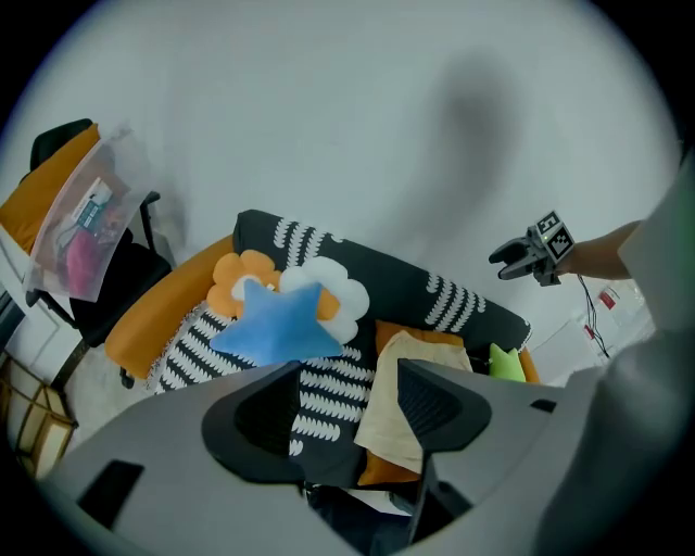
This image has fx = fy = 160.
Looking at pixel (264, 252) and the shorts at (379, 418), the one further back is pixel (264, 252).
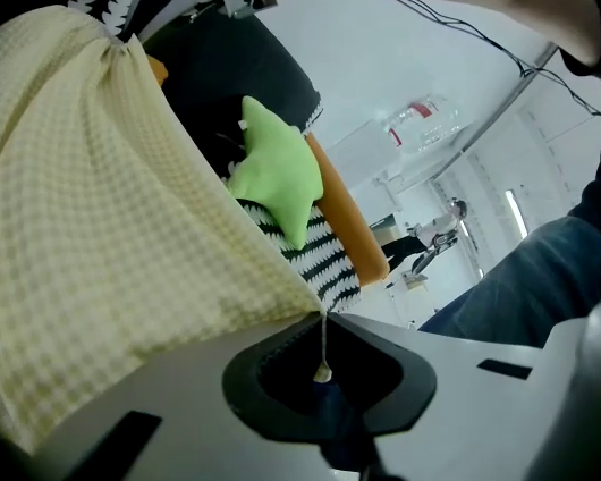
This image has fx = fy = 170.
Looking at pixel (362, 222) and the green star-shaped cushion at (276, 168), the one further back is pixel (362, 222).
